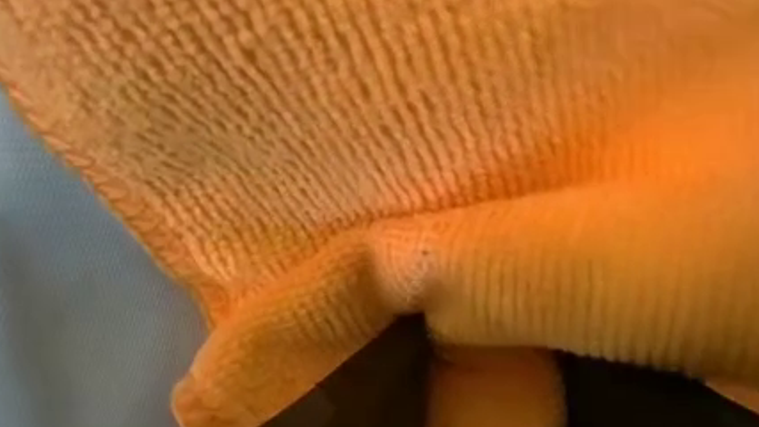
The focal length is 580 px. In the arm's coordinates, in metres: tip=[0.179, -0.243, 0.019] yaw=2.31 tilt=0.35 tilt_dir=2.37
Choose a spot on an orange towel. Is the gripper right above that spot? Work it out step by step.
Orange towel: pixel (399, 267)
Spot straight below the gripper: (493, 337)
Error right in the image ≈ -0.021 m
Error up in the image ≈ 0.020 m
Image right, in the arm's axes = (cos(yaw), sin(yaw)) = (cos(2.31), sin(2.31)) = (-0.674, 0.739)
Image up, in the arm's axes = (-sin(yaw), cos(yaw)) = (-0.739, -0.674)
Move = error right × image right + error up × image up = -0.021 × (-0.674, 0.739) + 0.020 × (-0.739, -0.674) = (-0.001, -0.029) m
Goal = tip + move = (0.179, -0.243) + (-0.001, -0.029) = (0.178, -0.272) m
Distance to move = √((-0.001)² + (-0.029)²) = 0.029 m
Lined up (within 0.02 m)? 0.029 ≥ 0.02, so no
